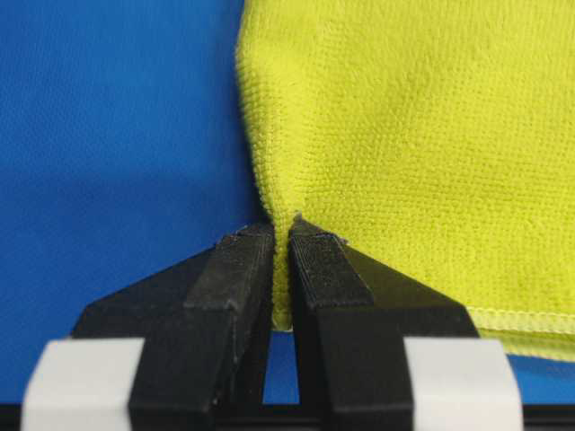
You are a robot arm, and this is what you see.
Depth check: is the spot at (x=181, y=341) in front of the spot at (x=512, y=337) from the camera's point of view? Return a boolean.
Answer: true
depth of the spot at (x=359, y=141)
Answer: 15.0 centimeters
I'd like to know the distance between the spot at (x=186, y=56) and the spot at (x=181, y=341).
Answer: 9.3 centimeters
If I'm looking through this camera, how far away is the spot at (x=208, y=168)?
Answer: 14.8 centimeters
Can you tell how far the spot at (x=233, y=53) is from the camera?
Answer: 15.1 centimeters
